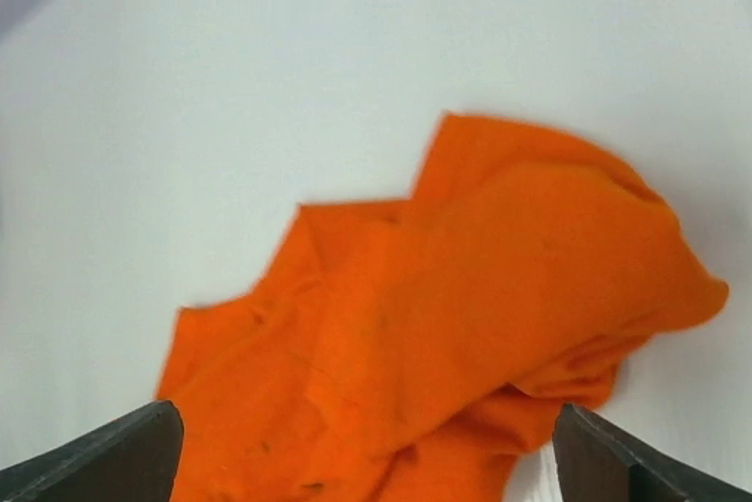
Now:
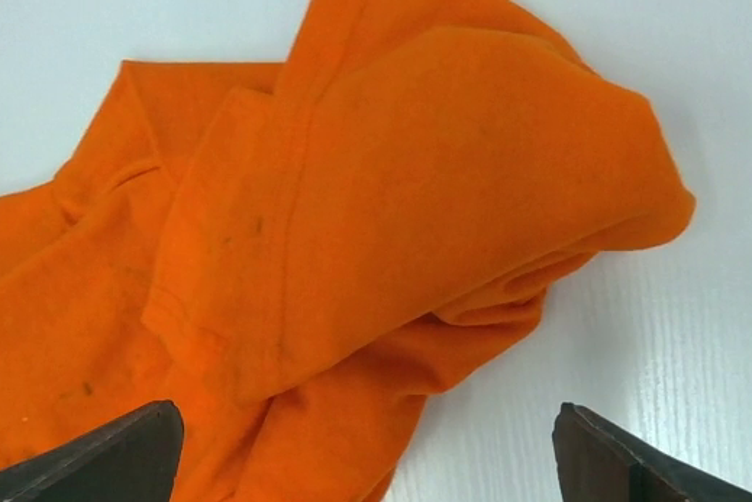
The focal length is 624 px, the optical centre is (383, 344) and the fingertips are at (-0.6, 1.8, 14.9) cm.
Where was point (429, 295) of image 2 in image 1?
[503, 372]
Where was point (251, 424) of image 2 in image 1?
[380, 476]
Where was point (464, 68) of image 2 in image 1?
[532, 196]
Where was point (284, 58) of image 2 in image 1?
[410, 197]
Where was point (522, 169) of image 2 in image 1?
[574, 272]
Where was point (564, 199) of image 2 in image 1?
[605, 294]
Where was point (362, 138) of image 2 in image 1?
[457, 255]
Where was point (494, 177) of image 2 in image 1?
[552, 279]
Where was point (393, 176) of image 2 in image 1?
[477, 282]
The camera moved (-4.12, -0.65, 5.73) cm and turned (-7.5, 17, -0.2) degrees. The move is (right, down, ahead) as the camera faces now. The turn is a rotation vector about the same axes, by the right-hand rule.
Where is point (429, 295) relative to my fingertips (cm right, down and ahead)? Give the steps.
Same point in image 1: (503, 372)
Lens distortion: small
With the camera's turn undone = (503, 372) rotated by (7.5, -17, 0.2) degrees = (316, 290)
Disparity in x = 316 − 429 = -113 px
Pixels from centre = 316 − 383 = -67 px
Depth = (focal length × move right − pixels from centre × move ahead) / disparity = (624 × (-4.12) − (-67) × 5.73) / (-113) = (-2570.88 − (-383.91)) / (-113) = -2186.97 / (-113) = 19.4 cm
Right of the camera = (x − centre x) × depth / focal length = (429 − 383) × 19.4 / 624 = 1.4 cm
Down from the camera = (y − centre y) × depth / focal length = (295 − 344) × 19.4 / 624 = -1.5 cm
Offset = (right, down, depth) − fingertips = (1.4, -1.5, 19.4) − (-0.6, 1.8, 14.9) = (2.0, -3.3, 4.5) cm
Between the fingers? no
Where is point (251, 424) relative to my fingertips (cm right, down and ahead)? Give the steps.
Same point in image 1: (380, 476)
Lens distortion: small
With the camera's turn undone = (380, 476) rotated by (7.5, -17, 0.2) degrees = (190, 396)
Disparity in x = 190 − 251 = -61 px
Pixels from centre = 190 − 383 = -193 px
Depth = (focal length × move right − pixels from centre × move ahead) / disparity = (624 × (-4.12) − (-193) × 5.73) / (-61) = (-2570.88 − (-1105.89)) / (-61) = -1464.99 / (-61) = 24.0 cm
Right of the camera = (x − centre x) × depth / focal length = (251 − 383) × 24.0 / 624 = -5.1 cm
Down from the camera = (y − centre y) × depth / focal length = (424 − 344) × 24.0 / 624 = 3.1 cm
Offset = (right, down, depth) − fingertips = (-5.1, 3.1, 24.0) − (-0.6, 1.8, 14.9) = (-4.5, 1.3, 9.1) cm
Between the fingers? no
